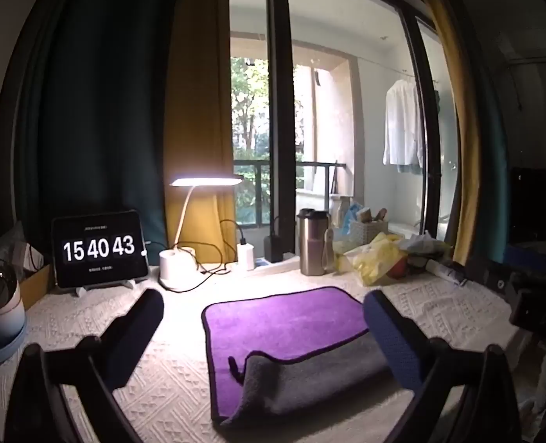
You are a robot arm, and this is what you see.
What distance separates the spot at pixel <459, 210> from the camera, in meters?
Estimated at 0.945m.
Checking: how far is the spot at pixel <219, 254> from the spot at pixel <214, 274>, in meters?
Around 0.057m.
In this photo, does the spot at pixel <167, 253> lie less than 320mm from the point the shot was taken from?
no
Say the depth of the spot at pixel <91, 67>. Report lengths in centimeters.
Close to 39.0cm.
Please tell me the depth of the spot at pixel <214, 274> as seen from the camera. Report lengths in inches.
23.4in, roughly.
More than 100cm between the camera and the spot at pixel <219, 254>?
no
